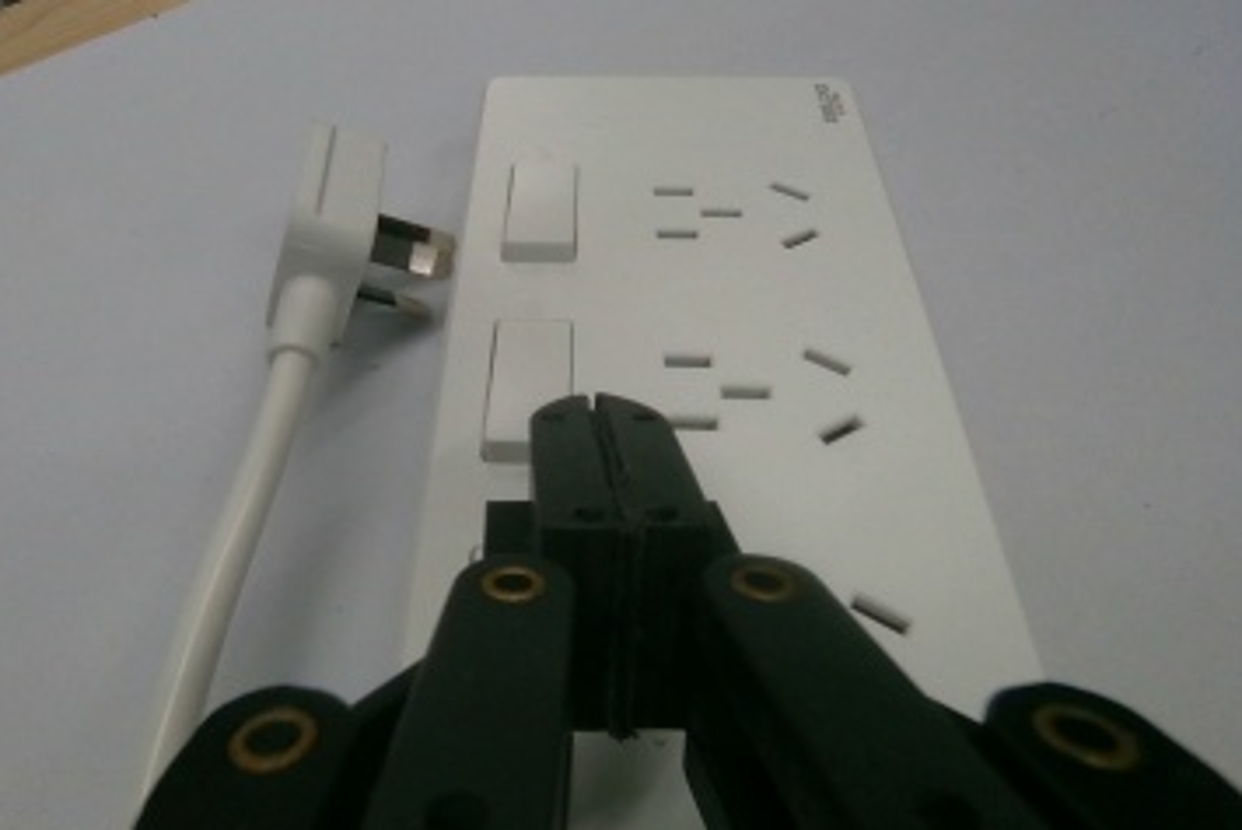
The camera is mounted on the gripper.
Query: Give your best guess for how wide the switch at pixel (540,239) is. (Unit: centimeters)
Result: around 1.3 cm
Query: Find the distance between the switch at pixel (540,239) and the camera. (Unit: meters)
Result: around 0.143 m
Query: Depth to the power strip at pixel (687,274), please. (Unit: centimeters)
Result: around 14.1 cm
